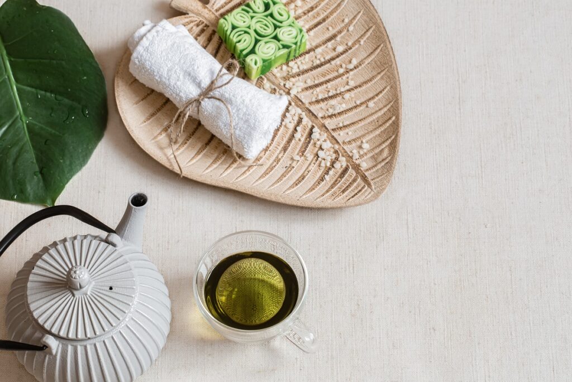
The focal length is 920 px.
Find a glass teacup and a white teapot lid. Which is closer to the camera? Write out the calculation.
Glass teacup: at (276, 250), depth ≈ 74.8 cm
White teapot lid: at (81, 288), depth ≈ 63.3 cm
Compare the depths: 63.3 < 74.8
Answer: white teapot lid
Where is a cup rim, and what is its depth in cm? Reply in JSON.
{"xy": [257, 330], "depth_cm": 70.9}
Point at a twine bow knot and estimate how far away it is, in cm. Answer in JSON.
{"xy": [196, 103], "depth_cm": 78.0}
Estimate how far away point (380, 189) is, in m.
0.785
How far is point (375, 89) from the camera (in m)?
0.812
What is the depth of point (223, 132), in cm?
77.8
